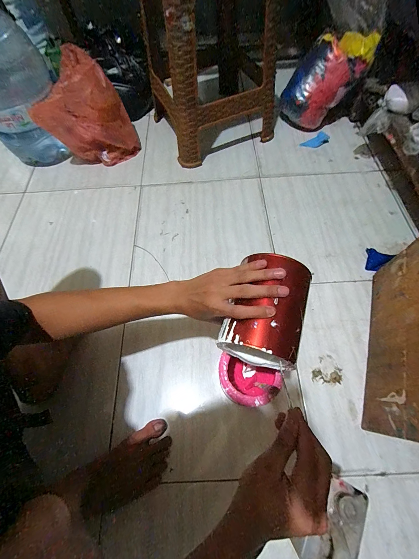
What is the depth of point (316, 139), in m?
0.88
